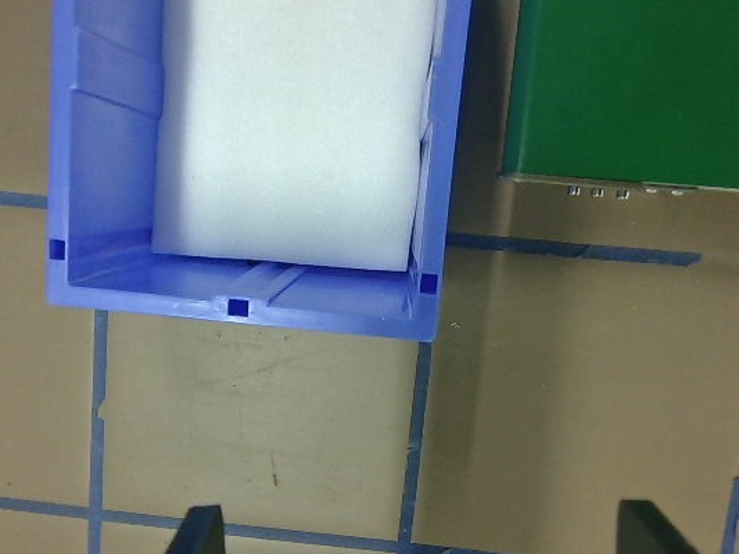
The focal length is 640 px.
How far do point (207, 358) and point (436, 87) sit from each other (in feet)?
0.905

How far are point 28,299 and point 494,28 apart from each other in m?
0.393

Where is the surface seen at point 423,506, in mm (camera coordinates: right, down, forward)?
(41, 176, 489)

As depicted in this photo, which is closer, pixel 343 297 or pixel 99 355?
pixel 343 297

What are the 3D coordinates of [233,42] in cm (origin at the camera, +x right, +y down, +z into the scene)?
(-8.7, -15.0, 41.3)

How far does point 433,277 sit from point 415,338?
3.3 cm

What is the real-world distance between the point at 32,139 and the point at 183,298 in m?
0.226

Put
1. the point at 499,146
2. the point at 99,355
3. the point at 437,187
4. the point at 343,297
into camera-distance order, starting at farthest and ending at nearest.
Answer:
the point at 99,355, the point at 499,146, the point at 343,297, the point at 437,187

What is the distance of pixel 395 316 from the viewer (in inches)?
13.19

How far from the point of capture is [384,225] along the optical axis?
0.426 metres

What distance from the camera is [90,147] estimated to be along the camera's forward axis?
0.347m

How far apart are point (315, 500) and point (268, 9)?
13.96 inches

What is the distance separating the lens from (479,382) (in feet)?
1.551

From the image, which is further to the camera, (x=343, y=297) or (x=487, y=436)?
(x=487, y=436)

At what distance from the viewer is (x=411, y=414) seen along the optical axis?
1.573ft

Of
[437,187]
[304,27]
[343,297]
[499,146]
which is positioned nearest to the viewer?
[437,187]

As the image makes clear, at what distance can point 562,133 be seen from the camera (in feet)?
1.214

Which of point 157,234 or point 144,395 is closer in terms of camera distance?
point 157,234

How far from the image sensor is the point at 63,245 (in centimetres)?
33.4

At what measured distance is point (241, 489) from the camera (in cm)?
49.6

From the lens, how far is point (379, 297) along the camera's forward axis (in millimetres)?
379

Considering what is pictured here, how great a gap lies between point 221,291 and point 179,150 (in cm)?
12.6

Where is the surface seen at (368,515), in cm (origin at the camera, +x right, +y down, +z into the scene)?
(-0.1, 18.5, 49.3)
